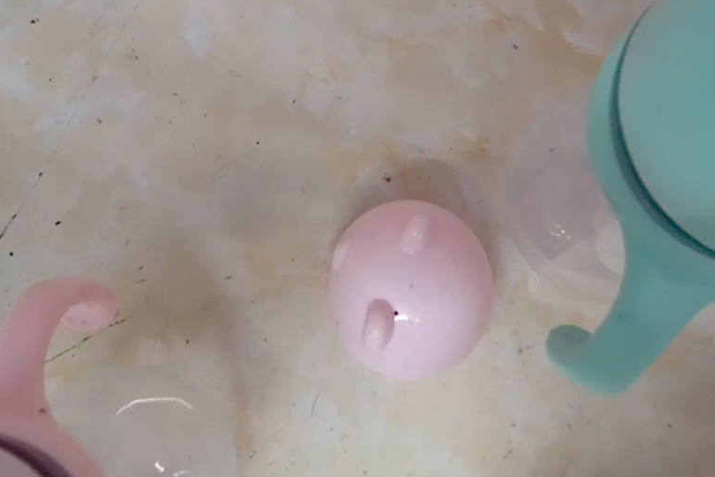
Seen from the camera, the loose pink dome cap lies at a depth of 22 cm.
A grasp on the loose pink dome cap requires a jaw opening of about 6 cm.
